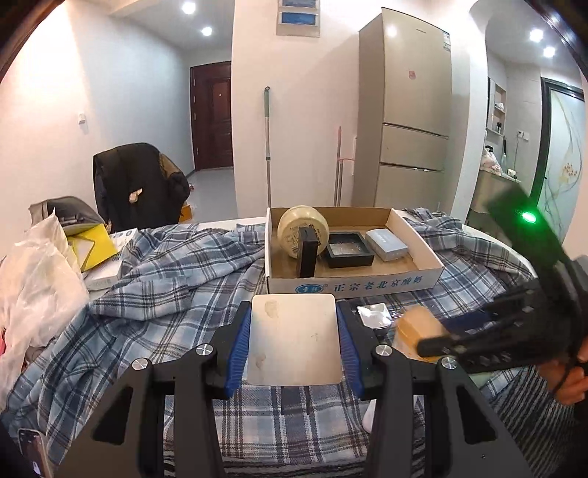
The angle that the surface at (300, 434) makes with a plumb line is 90 degrees.
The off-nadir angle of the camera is 59 degrees.
